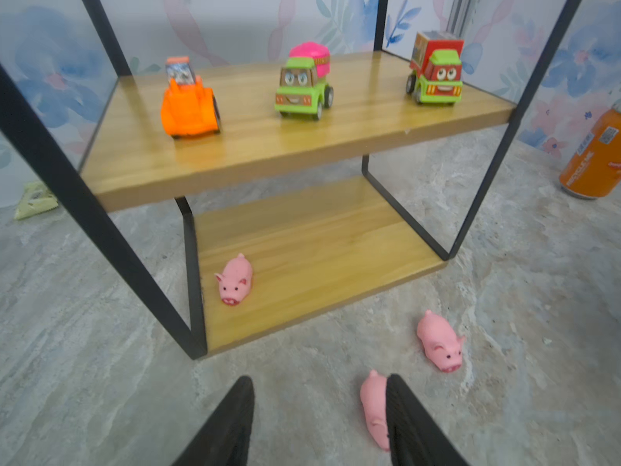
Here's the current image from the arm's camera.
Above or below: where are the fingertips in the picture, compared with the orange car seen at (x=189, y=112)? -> Below.
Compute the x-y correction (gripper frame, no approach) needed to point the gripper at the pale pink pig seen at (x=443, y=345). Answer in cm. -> 10.9cm right, then 9.0cm down.
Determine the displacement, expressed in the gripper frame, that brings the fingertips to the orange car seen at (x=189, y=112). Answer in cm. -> 7.3cm left, then 8.1cm up, then 10.4cm forward.
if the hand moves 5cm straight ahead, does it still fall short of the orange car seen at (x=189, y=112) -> Yep.
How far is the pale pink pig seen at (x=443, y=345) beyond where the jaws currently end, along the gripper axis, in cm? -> 10.0cm.
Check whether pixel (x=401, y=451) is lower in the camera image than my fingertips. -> Yep.
